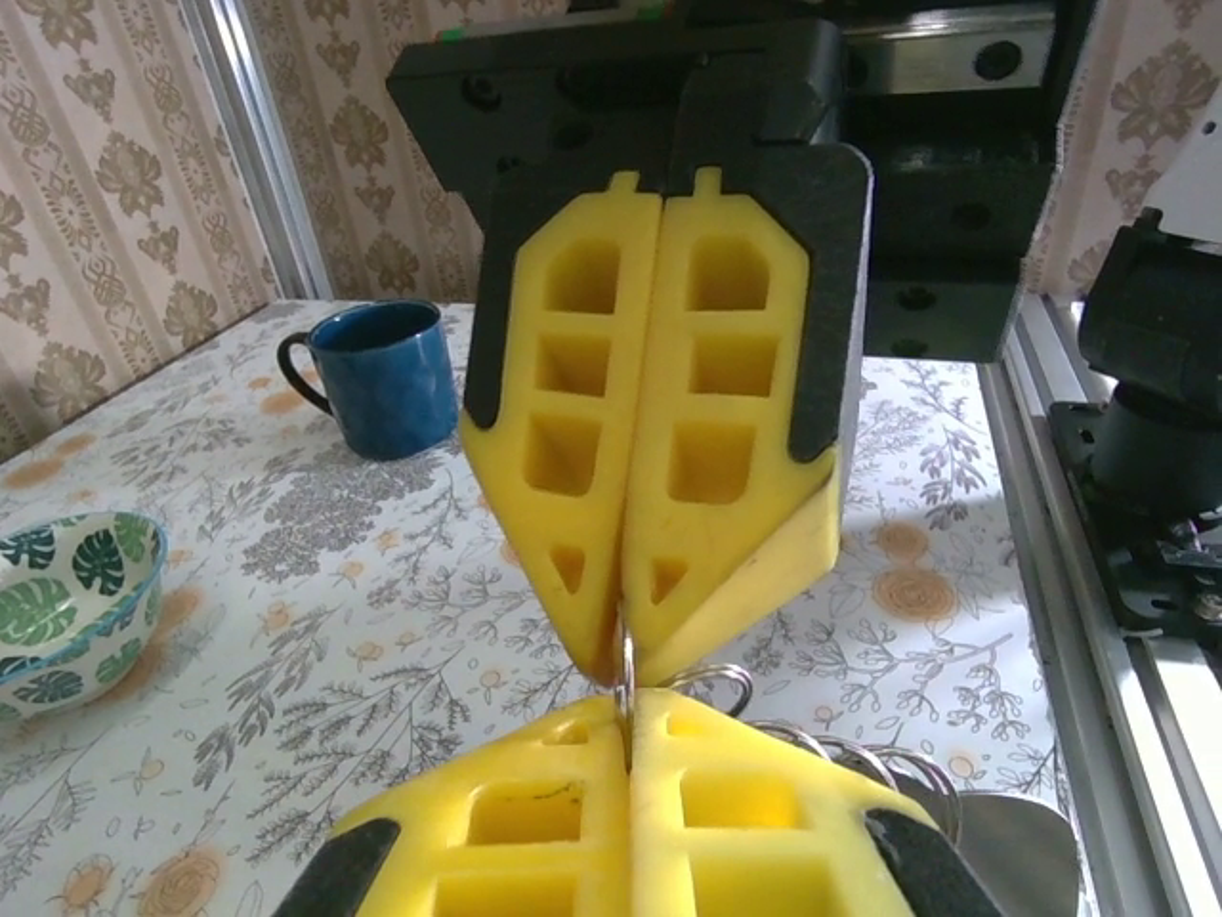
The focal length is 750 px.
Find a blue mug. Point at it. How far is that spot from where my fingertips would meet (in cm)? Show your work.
Where the fingertips would meet: pixel (631, 731), depth ≈ 9.4 cm
Blue mug: pixel (379, 354), depth ≈ 46.5 cm
Ahead = object depth − fingertip depth = 46.5 − 9.4 = 37.1 cm
Right of the fingertips ≈ -15.1 cm
Down from the fingertips ≈ -10.0 cm
Straight-line distance = √(ahead² + right² + down²) = √(37.1² + (-15.1)² + (-10.0)²) = 41.3 cm
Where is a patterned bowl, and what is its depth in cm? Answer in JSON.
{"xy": [79, 574], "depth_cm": 39.3}
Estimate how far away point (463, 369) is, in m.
0.627
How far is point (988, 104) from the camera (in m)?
0.107
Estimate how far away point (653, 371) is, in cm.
9.6
